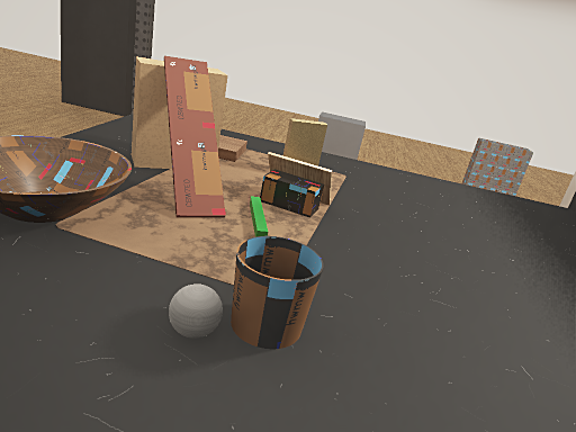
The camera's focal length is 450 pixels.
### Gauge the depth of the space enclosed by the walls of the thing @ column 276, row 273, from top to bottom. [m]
0.061

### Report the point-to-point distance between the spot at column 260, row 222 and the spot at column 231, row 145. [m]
0.305

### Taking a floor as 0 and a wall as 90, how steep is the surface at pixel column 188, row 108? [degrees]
41

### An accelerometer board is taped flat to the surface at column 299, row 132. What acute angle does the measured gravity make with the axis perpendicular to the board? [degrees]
90

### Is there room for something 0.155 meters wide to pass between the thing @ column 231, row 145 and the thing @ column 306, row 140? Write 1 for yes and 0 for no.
0

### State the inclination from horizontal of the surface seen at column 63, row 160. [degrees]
46

